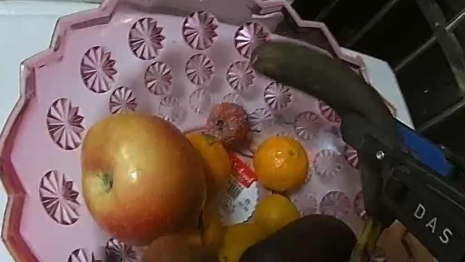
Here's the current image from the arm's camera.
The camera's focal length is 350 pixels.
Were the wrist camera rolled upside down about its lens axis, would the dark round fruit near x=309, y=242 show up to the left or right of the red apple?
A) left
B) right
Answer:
A)
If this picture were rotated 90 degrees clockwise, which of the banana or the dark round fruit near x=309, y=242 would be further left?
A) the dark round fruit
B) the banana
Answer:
A)
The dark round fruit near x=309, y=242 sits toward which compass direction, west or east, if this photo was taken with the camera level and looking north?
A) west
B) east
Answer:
B)
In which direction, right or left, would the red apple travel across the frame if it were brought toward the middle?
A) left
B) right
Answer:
B)
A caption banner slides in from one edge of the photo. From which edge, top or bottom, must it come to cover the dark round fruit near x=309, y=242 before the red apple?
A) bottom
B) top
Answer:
A)
